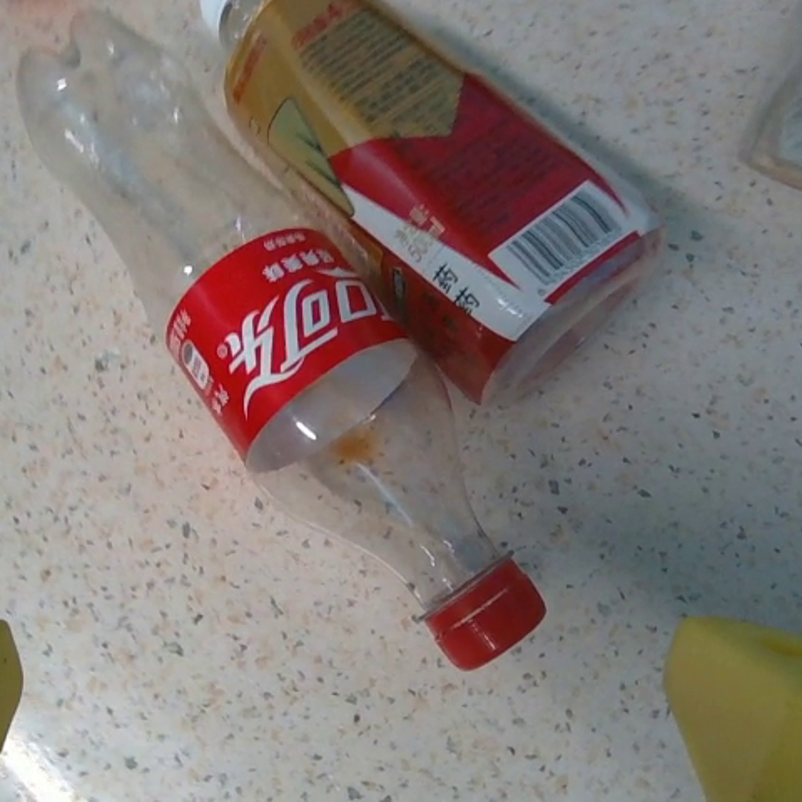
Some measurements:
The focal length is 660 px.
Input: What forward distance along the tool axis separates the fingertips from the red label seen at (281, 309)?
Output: Estimated 99 millimetres.
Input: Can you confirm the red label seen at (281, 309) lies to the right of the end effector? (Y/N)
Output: N
